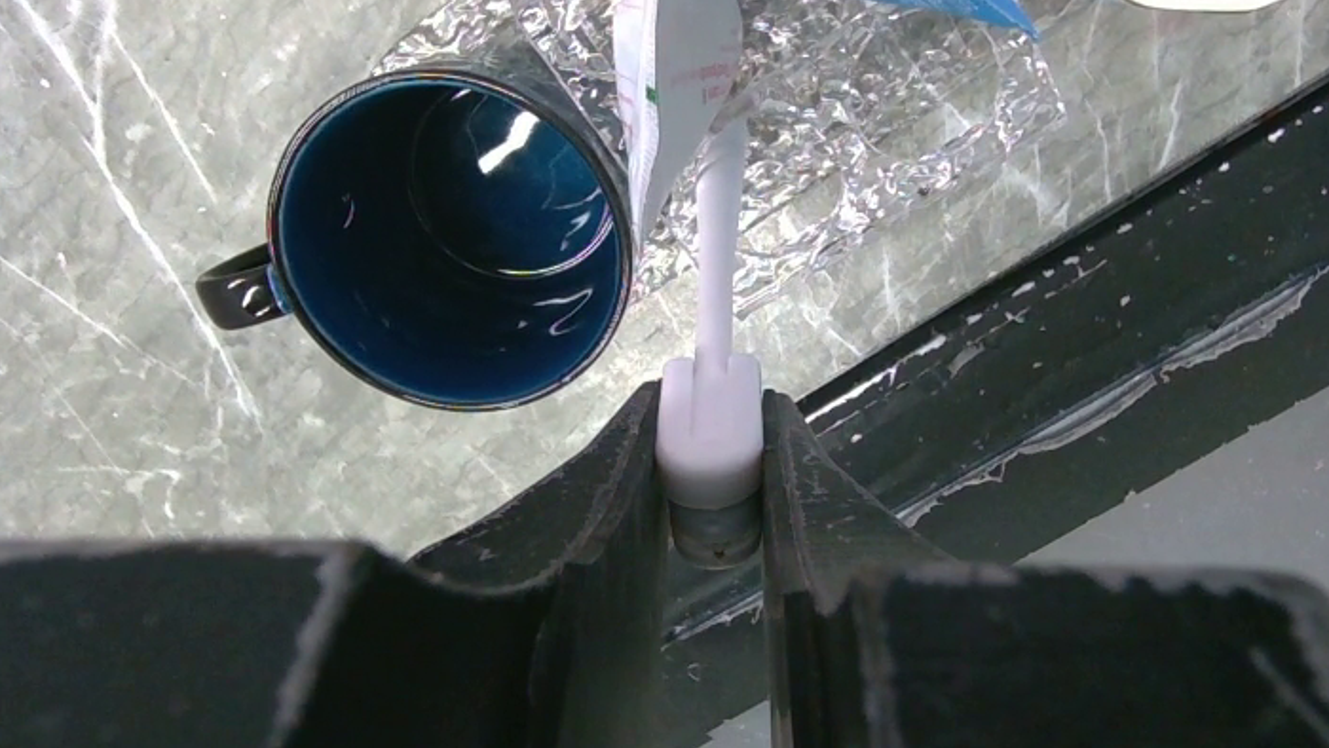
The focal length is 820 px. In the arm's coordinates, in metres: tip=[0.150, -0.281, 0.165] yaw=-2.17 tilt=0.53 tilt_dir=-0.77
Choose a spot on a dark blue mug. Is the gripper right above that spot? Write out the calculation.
Dark blue mug: pixel (441, 257)
Spot straight below the gripper: (721, 405)
Error right in the image ~ -0.086 m
Error up in the image ~ -0.013 m (as if seen from straight overhead; perspective puts the point's pixel above the landing spot)
Image right, in the arm's axes = (cos(yaw), sin(yaw)) = (cos(-2.17), sin(-2.17)) = (-0.564, -0.826)
Image up, in the arm's axes = (-sin(yaw), cos(yaw)) = (0.826, -0.564)
Move = error right * image right + error up * image up = -0.086 * (-0.564, -0.826) + (-0.013) * (0.826, -0.564) = (0.038, 0.078) m
Target = tip + move = (0.150, -0.281) + (0.038, 0.078) = (0.188, -0.203) m
Length of the move = sqrt(0.038**2 + 0.078**2) = 0.087 m
Lined up (within 0.02 m)? 0.087 >= 0.02, so no
